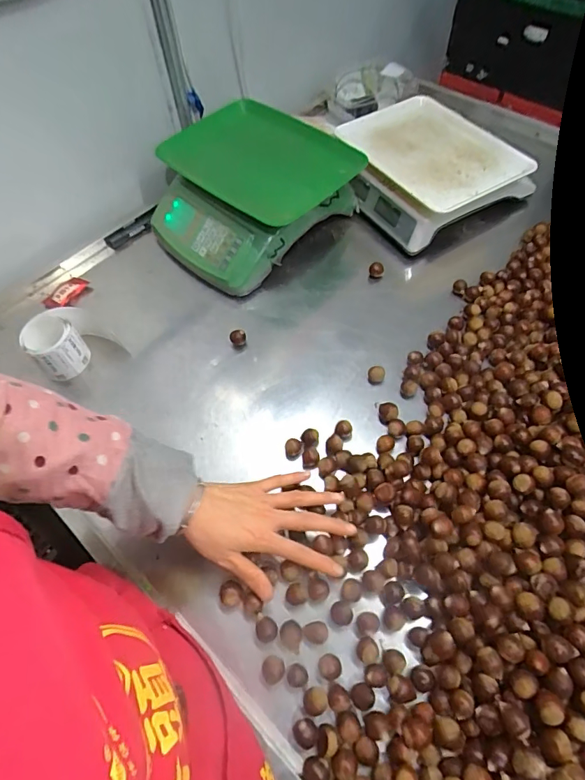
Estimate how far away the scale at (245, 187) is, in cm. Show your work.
Edge pixels: (173, 259), (332, 134)
Physical size ≈ 34.0 cm
Size in pixels = sqrt((332 - 173)^2 + (259 - 134)^2) = 202 px
Focal length ≈ 450 px
Distance = focal length * physical size / size in pixels = 450 * 34.0 / 202 = 75.7 cm
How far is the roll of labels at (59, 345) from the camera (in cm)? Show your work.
Edge pixels: (57, 308), (57, 382)
Physical size ≈ 10.6 cm
Size in pixels = 382 - 308 = 74 px
Distance = focal length * physical size / size in pixels = 450 * 10.6 / 74 = 64.5 cm
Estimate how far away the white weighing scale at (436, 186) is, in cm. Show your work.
Edge pixels: (361, 213), (502, 140)
Physical size ≈ 28.2 cm
Size in pixels = sqrt((502 - 361)^2 + (213 - 140)^2) = 159 px
Distance = focal length * physical size / size in pixels = 450 * 28.2 / 159 = 79.8 cm
